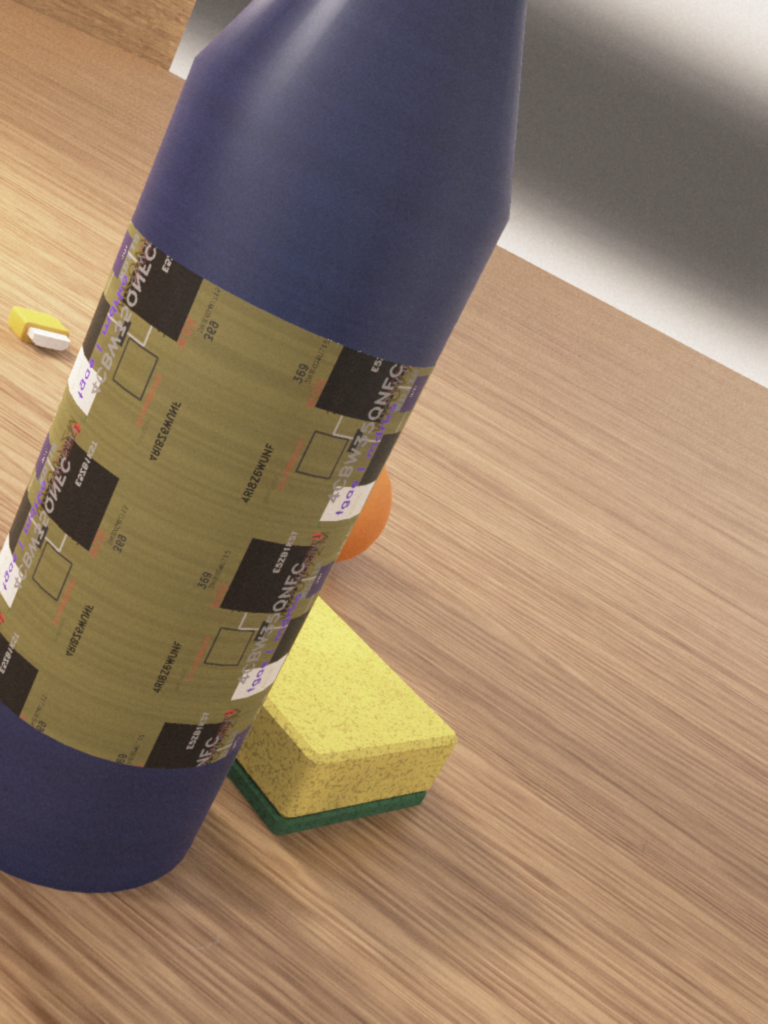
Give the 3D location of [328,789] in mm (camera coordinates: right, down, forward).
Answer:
(-17, 83, 311)

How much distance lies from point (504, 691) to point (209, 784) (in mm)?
233

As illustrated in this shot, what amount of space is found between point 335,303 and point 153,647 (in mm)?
86

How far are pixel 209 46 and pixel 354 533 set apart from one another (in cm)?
28.6

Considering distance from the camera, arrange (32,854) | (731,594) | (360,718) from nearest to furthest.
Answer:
(32,854)
(360,718)
(731,594)

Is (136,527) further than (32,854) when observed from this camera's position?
No

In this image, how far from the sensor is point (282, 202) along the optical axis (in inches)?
7.81

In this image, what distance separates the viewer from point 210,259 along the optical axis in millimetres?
204

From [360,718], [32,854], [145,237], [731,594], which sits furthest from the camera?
[731,594]

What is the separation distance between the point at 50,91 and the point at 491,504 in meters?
1.51

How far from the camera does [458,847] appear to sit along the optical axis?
1.138 feet

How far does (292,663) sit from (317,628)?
0.108 feet

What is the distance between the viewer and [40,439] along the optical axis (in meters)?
0.49

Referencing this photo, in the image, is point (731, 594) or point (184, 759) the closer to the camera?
point (184, 759)

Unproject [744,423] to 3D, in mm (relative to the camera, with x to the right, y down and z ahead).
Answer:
(823, -202, 2376)

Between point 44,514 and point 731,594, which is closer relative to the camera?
point 44,514

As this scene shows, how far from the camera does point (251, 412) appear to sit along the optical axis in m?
0.21

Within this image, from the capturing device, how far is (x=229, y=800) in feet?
1.03

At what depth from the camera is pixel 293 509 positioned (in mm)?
225

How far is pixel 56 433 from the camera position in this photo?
9.20 inches

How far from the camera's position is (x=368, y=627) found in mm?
468

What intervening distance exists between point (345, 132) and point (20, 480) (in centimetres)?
29.1

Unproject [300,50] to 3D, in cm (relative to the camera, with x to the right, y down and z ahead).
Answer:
(-1.6, -8.7, 19.6)
